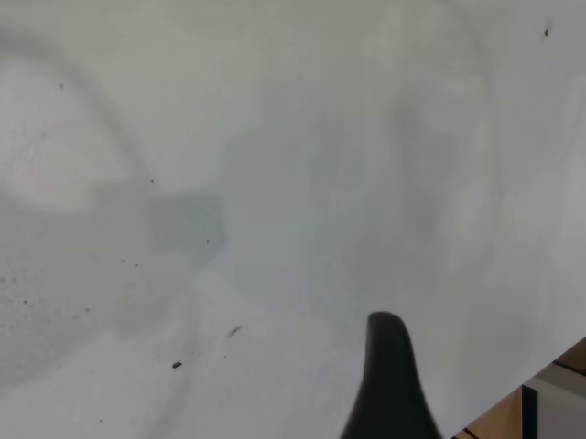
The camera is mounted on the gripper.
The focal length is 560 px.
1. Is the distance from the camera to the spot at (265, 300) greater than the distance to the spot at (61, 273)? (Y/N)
Y.
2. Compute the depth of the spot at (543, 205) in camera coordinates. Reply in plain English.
Roughly 0.376 meters.
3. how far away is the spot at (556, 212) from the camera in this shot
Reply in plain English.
Estimated at 0.388 meters.
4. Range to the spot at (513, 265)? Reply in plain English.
The camera is 0.370 meters from the spot at (513, 265).
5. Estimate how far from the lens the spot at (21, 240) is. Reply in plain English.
It's 0.185 meters away.
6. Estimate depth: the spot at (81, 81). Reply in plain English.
I'd say 0.186 meters.
